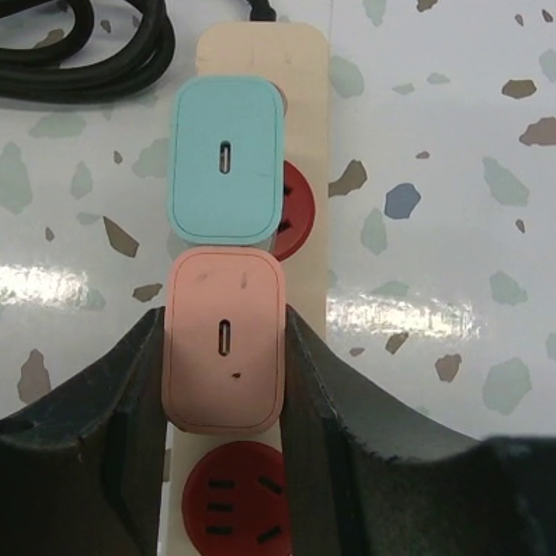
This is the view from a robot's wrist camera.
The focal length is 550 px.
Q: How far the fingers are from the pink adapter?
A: 2.3 centimetres
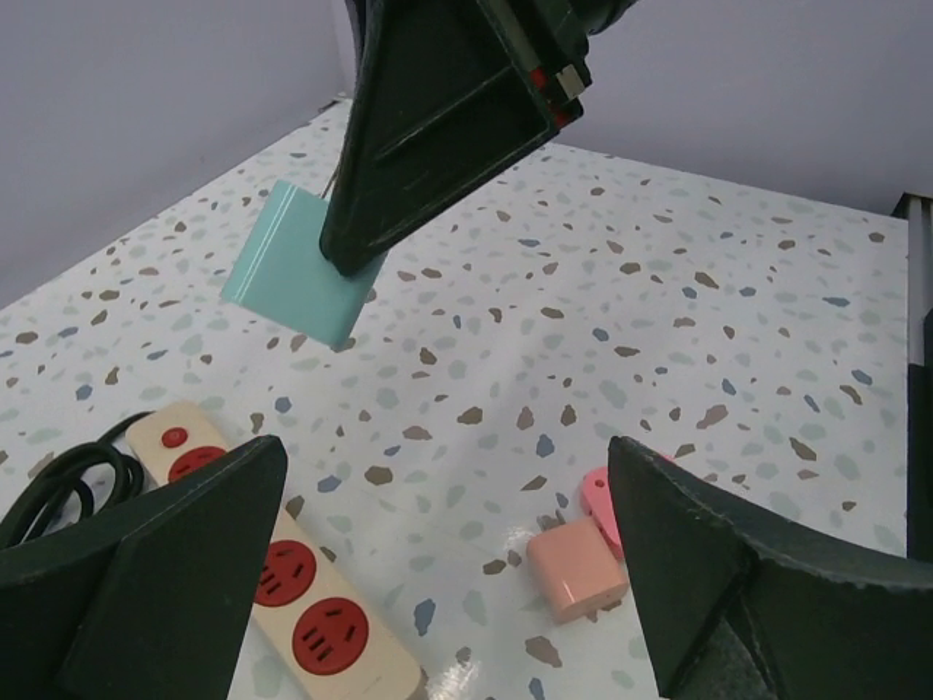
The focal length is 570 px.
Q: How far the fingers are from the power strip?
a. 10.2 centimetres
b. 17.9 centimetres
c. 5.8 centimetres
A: b.
